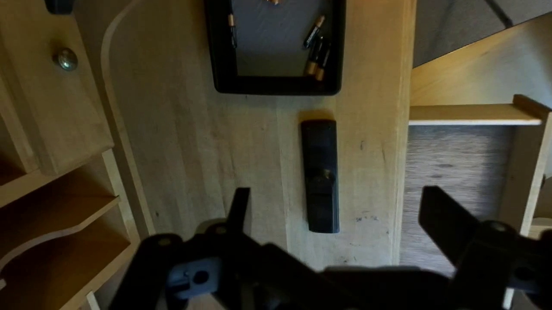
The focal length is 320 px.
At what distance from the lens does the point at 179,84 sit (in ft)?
1.671

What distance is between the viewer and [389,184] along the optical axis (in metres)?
0.477

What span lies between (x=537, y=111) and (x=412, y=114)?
0.537ft

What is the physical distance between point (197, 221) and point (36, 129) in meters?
0.361

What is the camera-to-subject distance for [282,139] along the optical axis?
496 millimetres

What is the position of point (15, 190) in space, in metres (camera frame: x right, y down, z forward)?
(-0.233, 0.029, 0.281)

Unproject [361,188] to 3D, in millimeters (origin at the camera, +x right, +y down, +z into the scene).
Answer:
(129, 49, 492)

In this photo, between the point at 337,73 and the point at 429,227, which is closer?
the point at 429,227

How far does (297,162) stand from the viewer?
1.657 feet

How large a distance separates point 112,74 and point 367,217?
19.13 inches

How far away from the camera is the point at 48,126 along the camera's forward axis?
0.987 feet

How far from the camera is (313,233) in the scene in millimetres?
548

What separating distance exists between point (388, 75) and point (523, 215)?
0.320 m

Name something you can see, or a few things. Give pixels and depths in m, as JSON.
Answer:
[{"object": "black tray", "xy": [276, 86], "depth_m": 0.431}]

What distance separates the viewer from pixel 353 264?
0.550 meters

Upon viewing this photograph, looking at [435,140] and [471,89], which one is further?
[471,89]

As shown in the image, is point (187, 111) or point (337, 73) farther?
point (187, 111)

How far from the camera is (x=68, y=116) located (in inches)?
12.60
